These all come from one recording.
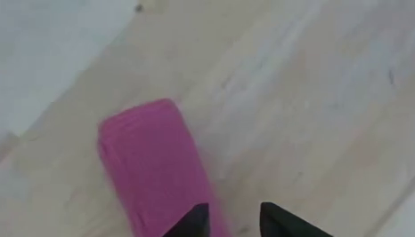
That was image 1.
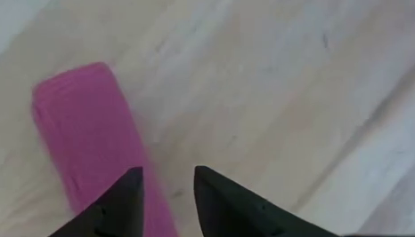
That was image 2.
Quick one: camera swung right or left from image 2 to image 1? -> Left
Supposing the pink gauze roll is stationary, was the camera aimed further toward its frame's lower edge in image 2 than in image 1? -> Yes
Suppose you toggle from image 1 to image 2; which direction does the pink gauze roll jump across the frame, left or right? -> Left
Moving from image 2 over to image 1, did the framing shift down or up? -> Up
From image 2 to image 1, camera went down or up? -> Up
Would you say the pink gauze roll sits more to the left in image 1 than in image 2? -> No
